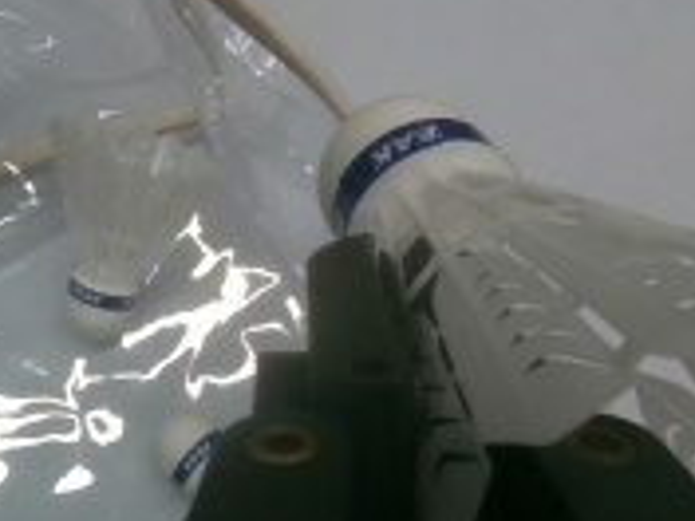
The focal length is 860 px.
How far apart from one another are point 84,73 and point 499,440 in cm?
32.4

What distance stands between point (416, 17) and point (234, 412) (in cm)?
22.1

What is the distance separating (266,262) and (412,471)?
0.930 ft

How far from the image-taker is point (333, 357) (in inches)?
3.31

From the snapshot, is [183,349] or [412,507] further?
[183,349]

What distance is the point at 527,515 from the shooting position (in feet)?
0.239

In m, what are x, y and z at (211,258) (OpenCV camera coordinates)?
(-0.057, -0.001, 0.354)

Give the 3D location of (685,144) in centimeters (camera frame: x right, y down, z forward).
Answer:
(17.8, -6.2, 46.2)

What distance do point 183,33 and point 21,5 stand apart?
7.0 centimetres

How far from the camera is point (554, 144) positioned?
433 mm

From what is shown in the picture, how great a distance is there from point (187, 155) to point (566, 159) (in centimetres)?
19.2

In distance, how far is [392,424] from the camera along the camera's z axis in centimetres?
8.1

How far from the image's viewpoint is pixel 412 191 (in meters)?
0.139

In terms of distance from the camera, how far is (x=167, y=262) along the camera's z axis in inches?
13.70

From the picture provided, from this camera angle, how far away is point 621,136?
1.475ft

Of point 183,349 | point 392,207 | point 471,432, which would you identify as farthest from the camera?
point 183,349

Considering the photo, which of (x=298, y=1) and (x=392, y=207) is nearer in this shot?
(x=392, y=207)

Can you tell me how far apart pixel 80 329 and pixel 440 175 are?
0.211 m

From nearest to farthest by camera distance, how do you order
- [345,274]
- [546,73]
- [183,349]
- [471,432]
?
[471,432], [345,274], [183,349], [546,73]

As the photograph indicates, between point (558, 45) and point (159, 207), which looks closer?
point (159, 207)

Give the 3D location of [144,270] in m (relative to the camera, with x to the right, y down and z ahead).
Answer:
(-0.079, 0.004, 0.327)

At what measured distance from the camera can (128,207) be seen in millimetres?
326

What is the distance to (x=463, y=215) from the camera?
0.426ft
